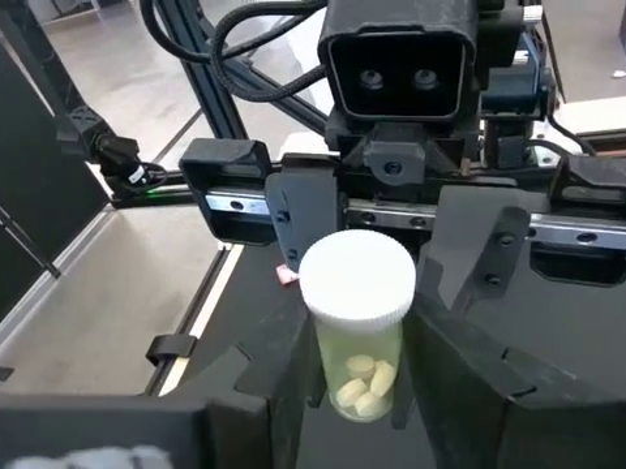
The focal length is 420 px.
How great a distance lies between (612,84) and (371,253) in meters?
2.655

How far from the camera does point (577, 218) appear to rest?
0.156 meters

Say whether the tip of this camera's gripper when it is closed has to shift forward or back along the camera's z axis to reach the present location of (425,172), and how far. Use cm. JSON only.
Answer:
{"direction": "forward", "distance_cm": 5.8}

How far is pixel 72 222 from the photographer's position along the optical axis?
2.246 m

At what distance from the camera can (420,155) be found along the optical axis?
0.152 m

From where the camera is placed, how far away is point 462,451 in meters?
0.071

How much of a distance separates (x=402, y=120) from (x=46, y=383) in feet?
6.415

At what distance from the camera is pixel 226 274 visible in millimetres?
547

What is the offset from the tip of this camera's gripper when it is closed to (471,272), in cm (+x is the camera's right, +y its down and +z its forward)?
(4.3, -0.6, 3.2)

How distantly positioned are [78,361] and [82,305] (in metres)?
0.344

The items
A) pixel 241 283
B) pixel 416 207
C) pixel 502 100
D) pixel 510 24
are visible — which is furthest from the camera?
pixel 241 283

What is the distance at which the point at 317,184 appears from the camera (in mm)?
160

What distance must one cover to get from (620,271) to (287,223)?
0.133 metres

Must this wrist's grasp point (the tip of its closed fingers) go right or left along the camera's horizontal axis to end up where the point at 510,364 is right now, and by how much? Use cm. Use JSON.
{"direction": "right", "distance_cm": 2.1}

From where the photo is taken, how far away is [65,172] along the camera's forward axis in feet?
7.191

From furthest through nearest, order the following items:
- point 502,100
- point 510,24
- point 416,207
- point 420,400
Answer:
point 502,100
point 416,207
point 510,24
point 420,400

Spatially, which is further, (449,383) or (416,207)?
(416,207)

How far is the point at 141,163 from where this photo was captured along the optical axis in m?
0.741

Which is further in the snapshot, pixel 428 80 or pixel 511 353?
pixel 428 80

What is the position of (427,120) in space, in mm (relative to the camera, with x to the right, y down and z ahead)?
(43, -43, 159)

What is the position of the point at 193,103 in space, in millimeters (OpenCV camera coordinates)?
(-940, -1031, 3317)

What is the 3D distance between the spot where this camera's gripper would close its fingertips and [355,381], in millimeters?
21

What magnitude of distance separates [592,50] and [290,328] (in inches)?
121.04

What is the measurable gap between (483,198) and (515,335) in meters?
0.292

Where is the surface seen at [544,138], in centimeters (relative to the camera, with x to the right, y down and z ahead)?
(29.1, -12.0, 52.7)

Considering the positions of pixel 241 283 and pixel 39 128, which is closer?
pixel 241 283

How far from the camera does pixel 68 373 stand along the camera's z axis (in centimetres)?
166.3
